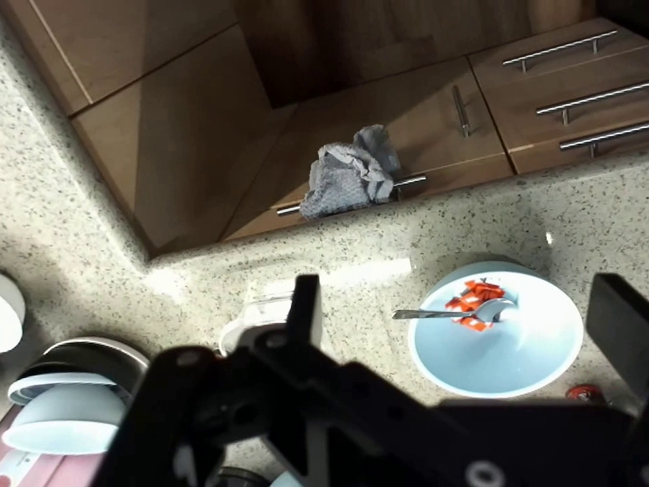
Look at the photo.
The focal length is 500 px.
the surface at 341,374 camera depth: 95 mm.
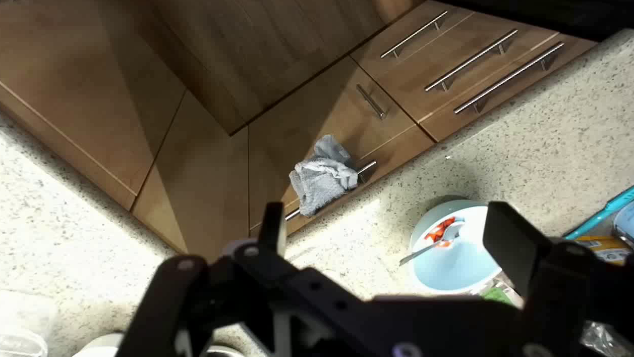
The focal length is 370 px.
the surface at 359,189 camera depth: 669 mm.
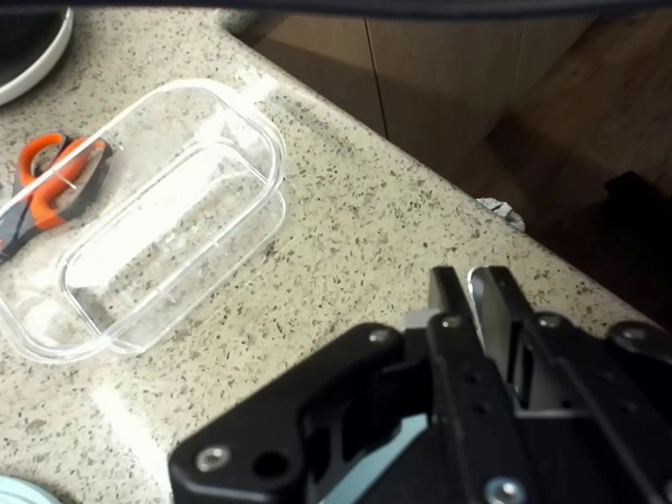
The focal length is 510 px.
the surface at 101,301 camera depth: 373 mm.
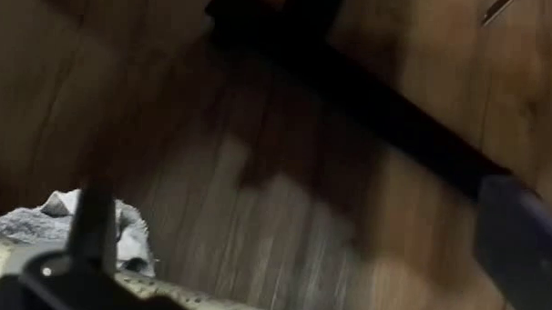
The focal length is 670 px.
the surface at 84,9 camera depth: 1256 mm.
